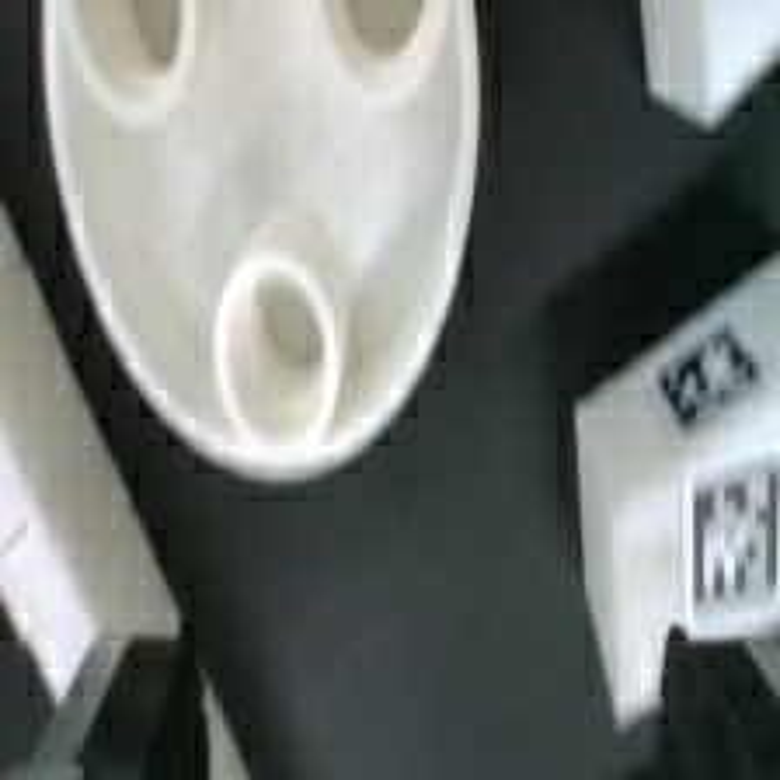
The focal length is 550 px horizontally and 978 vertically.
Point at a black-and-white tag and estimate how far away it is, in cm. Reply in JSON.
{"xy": [715, 370], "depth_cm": 14.8}
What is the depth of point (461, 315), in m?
0.164
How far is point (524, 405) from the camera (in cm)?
16.9
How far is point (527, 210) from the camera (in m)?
0.157
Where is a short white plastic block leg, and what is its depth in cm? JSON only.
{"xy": [677, 454], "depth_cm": 14.1}
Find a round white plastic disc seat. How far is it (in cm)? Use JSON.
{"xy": [186, 141], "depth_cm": 15.1}
